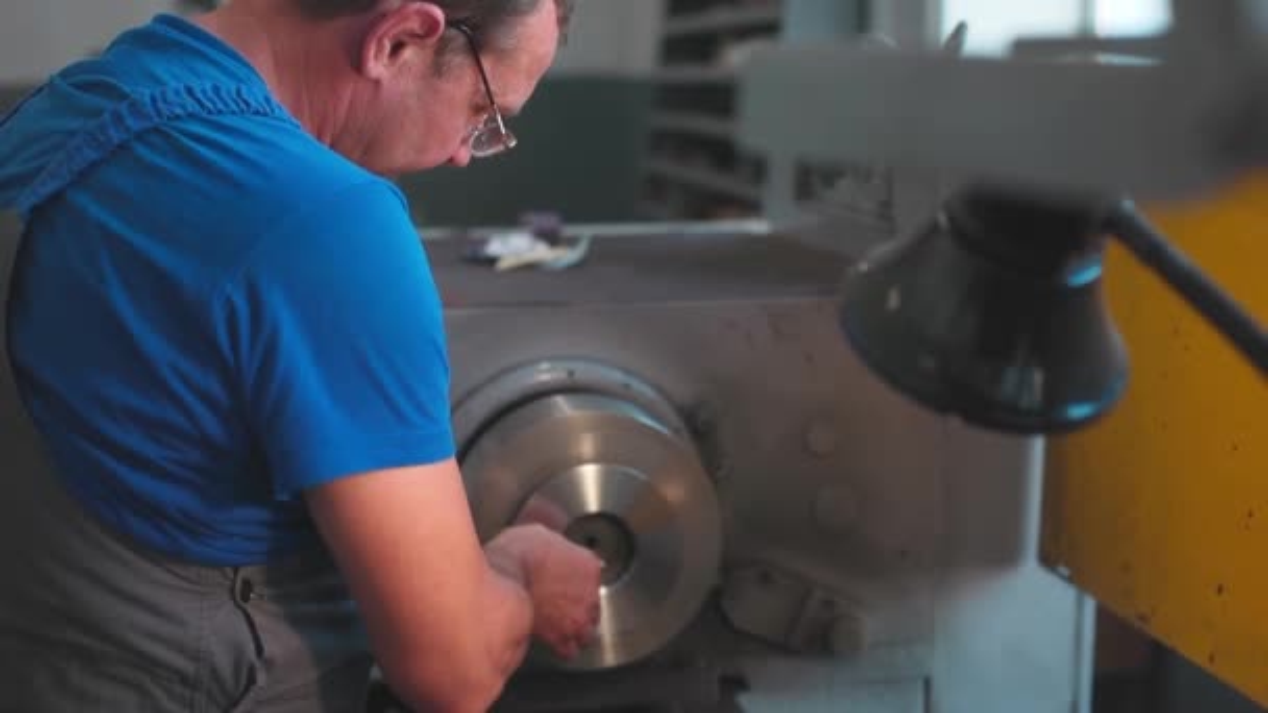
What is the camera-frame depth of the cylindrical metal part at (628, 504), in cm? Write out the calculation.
Edge pixels: (591, 393), (591, 670)
Real span across the line of sight: about 24.9 cm
Span in the image = 670 - 393 = 277 px
Focal length: about 1360 px
Distance from the camera = focal length * real span / span in the image = 1360 * 24.9 / 277 = 122.3 cm
